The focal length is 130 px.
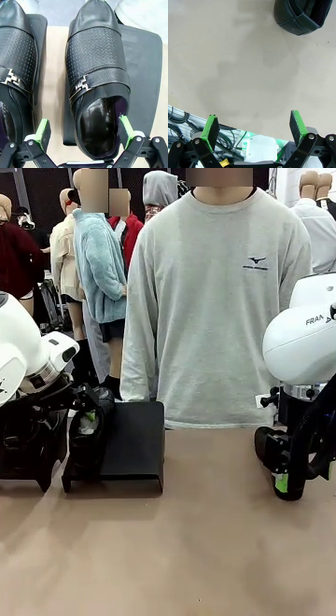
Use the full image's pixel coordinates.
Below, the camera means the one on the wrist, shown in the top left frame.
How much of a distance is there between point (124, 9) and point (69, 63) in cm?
29.9

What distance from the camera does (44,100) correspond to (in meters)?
0.303

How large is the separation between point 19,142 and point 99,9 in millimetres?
248

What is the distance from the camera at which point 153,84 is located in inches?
9.97

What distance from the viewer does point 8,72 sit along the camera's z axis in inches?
5.68

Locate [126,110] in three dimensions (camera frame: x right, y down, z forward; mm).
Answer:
(54, 34, 154)

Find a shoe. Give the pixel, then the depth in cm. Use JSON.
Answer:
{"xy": [96, 77], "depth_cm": 15.4}

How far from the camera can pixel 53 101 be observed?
306mm

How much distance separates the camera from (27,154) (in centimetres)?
8.2

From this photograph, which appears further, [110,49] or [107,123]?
[107,123]

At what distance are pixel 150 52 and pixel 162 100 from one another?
198 millimetres

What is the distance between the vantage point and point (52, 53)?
12.62 inches

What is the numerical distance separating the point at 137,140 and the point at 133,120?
0.184 meters

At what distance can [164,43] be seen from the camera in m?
0.388

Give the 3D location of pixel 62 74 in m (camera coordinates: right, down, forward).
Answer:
(-0.055, -0.024, 0.317)

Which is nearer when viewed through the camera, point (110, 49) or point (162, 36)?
point (110, 49)

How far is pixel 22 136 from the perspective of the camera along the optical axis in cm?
15.3

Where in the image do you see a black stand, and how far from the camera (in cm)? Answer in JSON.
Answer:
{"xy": [145, 70], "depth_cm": 24.7}

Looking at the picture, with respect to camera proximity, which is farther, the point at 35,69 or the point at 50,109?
the point at 50,109
